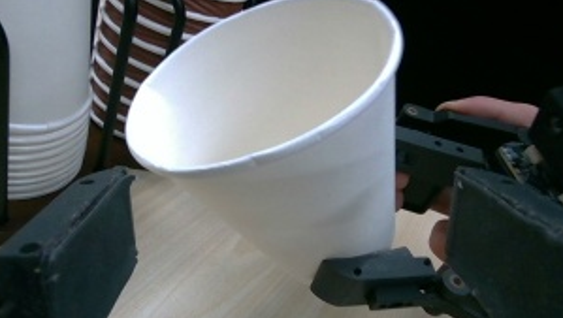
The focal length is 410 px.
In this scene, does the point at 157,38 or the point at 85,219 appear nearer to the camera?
the point at 85,219

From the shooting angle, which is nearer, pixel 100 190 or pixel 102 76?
pixel 100 190

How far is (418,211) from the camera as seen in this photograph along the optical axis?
8.59 inches

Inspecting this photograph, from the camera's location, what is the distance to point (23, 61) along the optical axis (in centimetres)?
17.0

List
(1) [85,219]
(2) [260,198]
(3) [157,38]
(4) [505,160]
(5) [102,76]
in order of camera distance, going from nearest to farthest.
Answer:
(1) [85,219] < (2) [260,198] < (4) [505,160] < (3) [157,38] < (5) [102,76]

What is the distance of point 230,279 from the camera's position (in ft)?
0.815

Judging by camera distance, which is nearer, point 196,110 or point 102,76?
point 196,110

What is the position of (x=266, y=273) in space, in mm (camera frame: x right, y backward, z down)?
(-10, -263, 74)

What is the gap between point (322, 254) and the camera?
0.139 metres

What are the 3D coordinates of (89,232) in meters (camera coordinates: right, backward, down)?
(-0.036, -0.074, 0.014)

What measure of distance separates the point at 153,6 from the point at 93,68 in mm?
73

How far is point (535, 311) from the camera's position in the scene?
0.234ft

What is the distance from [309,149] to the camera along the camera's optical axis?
0.324 ft

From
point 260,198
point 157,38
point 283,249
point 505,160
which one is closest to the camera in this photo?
point 260,198

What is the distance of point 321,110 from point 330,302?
7.0 centimetres

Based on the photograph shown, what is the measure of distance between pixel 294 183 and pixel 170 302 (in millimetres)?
151

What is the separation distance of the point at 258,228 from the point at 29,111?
0.133 m

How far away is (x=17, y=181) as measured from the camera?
20.4 cm

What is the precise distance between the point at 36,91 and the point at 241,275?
15.4 cm

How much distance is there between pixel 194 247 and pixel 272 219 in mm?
150

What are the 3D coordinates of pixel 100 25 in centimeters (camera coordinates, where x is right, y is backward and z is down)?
(-11.6, -25.6, -8.6)

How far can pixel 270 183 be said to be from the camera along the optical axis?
104 mm

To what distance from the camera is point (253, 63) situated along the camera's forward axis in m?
0.152
